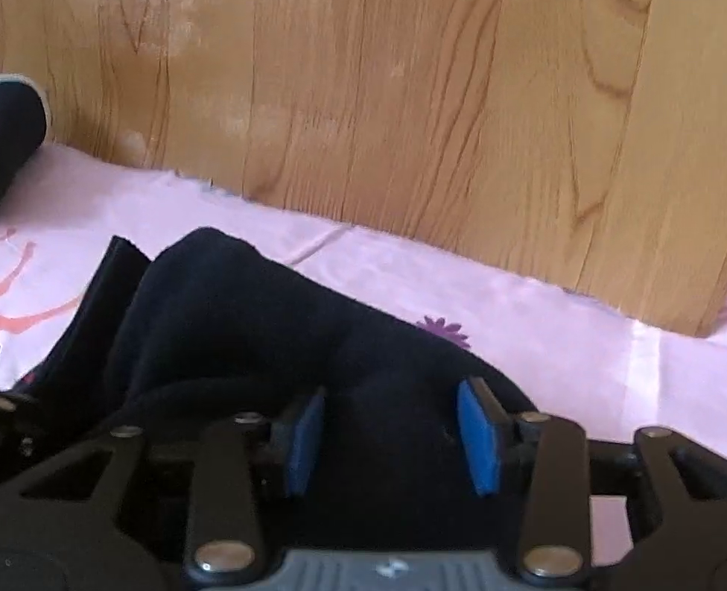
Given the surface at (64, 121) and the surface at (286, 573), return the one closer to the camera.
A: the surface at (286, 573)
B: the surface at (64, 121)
A: the surface at (286, 573)

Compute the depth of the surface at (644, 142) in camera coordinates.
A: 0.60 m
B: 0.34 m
B: 0.34 m

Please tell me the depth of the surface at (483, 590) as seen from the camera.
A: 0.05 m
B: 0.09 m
A: 0.05 m

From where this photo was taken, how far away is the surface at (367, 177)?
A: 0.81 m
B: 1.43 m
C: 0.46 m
C: 0.46 m

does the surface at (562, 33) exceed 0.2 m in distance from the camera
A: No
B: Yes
B: Yes

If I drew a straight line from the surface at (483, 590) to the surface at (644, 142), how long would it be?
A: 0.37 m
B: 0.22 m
A: 0.37 m

